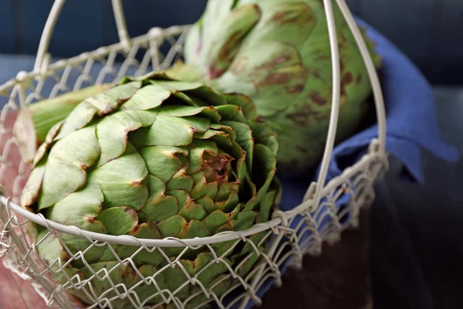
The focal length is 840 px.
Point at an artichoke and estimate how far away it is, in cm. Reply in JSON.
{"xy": [153, 187], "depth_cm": 34.2}
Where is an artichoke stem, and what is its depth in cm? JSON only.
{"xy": [47, 117], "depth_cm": 40.4}
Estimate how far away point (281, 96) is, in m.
0.43
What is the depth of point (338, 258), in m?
0.47
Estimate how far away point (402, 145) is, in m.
0.43
